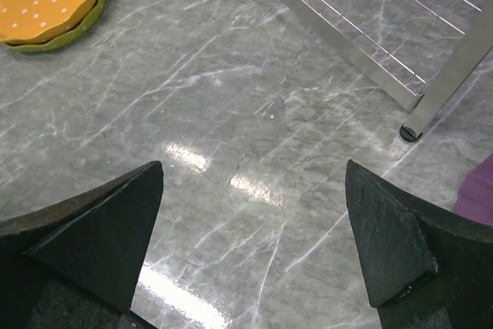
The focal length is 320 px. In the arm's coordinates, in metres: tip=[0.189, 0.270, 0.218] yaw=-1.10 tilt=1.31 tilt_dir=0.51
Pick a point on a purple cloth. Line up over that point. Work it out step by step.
Purple cloth: at (489, 193)
Where the gripper would land: (287, 232)
Offset right in the image ≈ 0.205 m
Offset up in the image ≈ 0.034 m
Image right, in the arm's axes = (cos(yaw), sin(yaw)) = (cos(-1.10), sin(-1.10)) = (0.454, -0.891)
Image up, in the arm's axes = (-sin(yaw), cos(yaw)) = (0.891, 0.454)
Move = offset right × image right + offset up × image up = 0.205 × (0.454, -0.891) + 0.034 × (0.891, 0.454) = (0.123, -0.167) m
Goal = tip + move = (0.189, 0.270) + (0.123, -0.167) = (0.312, 0.103) m
Distance to move = √(0.123² + (-0.167)²) = 0.207 m
Lined up before moving (within 0.02 m)? 0.207 ≥ 0.02, so no
